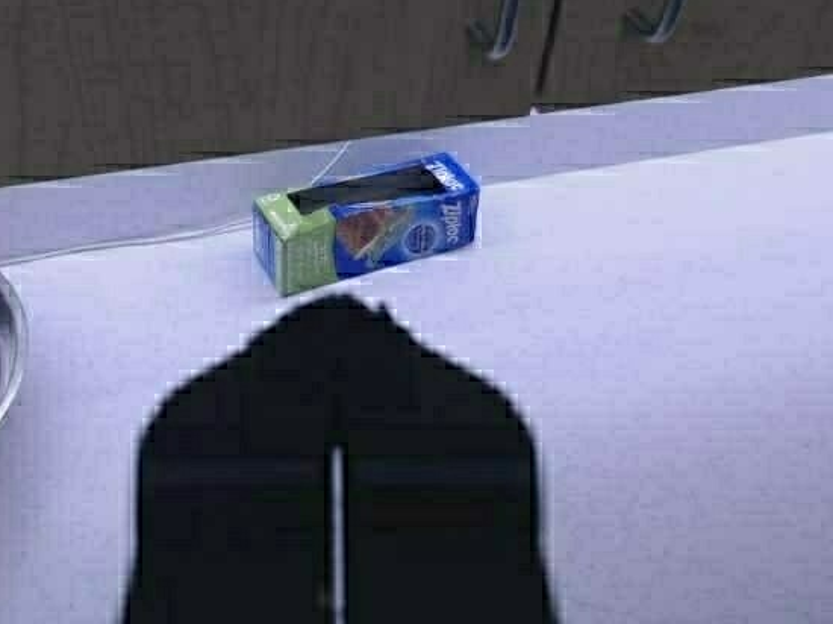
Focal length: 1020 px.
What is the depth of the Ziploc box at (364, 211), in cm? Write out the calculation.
Physical span ≈ 7.3 cm
Endpoints: (356, 176), (378, 267)
Apparent span = √((378 − 356)² + (267 − 176)²) = 94 px
Depth = focal length × physical span / apparent span = 1020 × 7.3 / 94 = 79.2 cm
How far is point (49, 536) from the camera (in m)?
0.62
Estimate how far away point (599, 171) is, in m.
0.92
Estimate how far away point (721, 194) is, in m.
0.91
